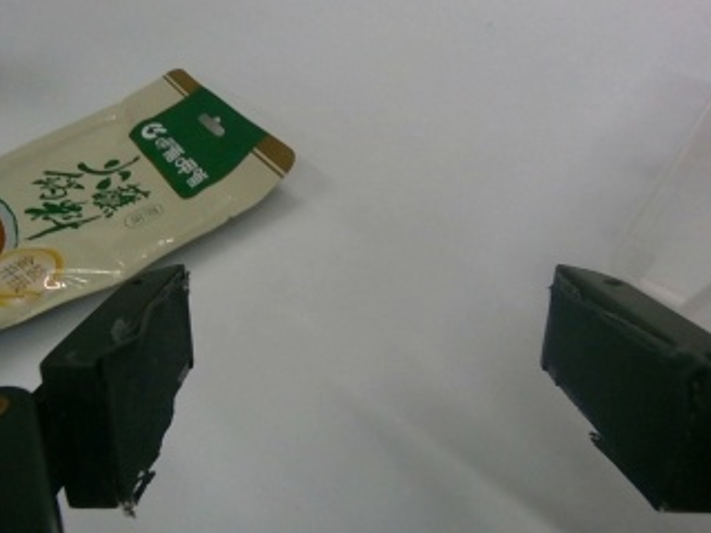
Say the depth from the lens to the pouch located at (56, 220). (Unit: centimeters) It's about 19.7 centimeters away.
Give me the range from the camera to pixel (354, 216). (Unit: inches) Depth: 8.5 inches.
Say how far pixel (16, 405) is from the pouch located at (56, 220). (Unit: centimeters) They're about 16.5 centimeters apart.
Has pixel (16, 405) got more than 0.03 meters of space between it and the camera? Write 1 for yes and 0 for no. 1
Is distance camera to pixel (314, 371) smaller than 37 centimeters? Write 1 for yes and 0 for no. 1
